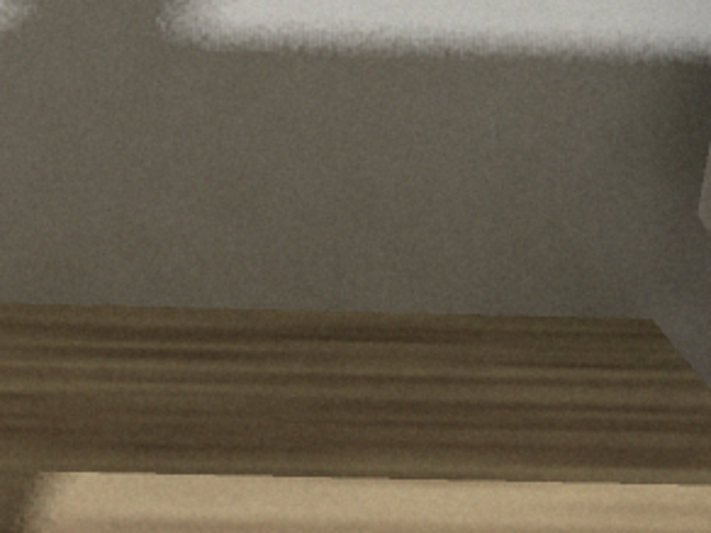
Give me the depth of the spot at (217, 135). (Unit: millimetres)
146 millimetres

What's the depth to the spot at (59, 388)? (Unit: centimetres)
13.2 centimetres

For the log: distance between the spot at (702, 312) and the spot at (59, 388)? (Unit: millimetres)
77 millimetres

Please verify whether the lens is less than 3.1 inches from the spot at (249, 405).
no

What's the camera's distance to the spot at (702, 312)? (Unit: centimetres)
16.4 centimetres

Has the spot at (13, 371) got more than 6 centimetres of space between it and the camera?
yes

